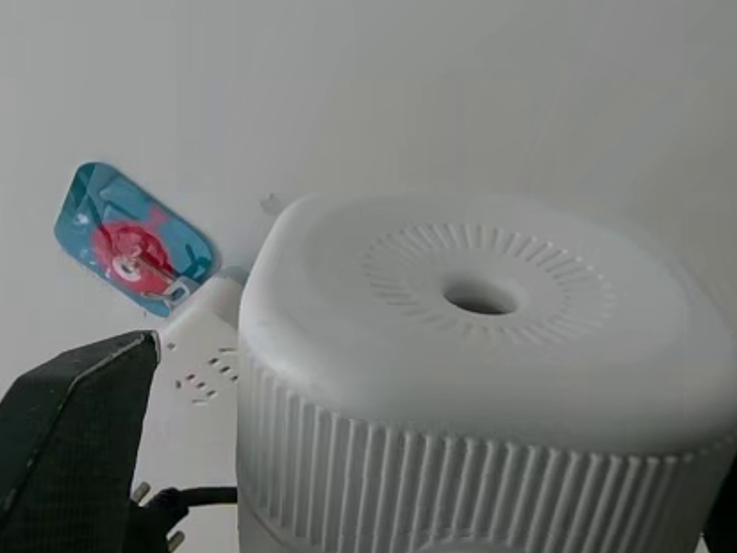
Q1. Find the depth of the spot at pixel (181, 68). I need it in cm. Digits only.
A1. 26.7

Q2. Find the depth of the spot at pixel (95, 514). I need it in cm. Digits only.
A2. 7.6

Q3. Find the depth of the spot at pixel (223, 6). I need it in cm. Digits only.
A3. 24.5

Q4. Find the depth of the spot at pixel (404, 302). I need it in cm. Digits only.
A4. 7.8

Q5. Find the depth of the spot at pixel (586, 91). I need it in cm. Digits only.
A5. 22.5

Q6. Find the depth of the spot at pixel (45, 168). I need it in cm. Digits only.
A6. 32.4

